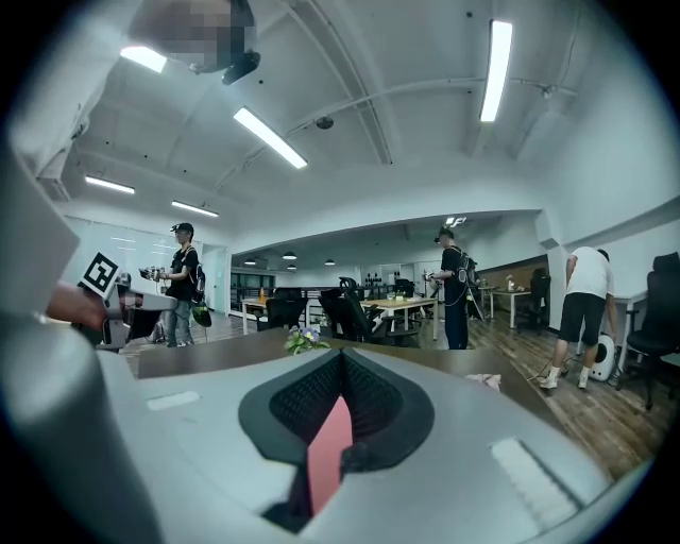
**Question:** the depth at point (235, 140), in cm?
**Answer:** 215.2 cm

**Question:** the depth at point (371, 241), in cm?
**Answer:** 458.8 cm

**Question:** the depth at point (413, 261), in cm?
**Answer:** 427.5 cm

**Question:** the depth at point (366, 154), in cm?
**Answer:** 263.5 cm

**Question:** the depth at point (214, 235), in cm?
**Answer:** 410.4 cm

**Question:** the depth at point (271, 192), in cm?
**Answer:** 387.2 cm

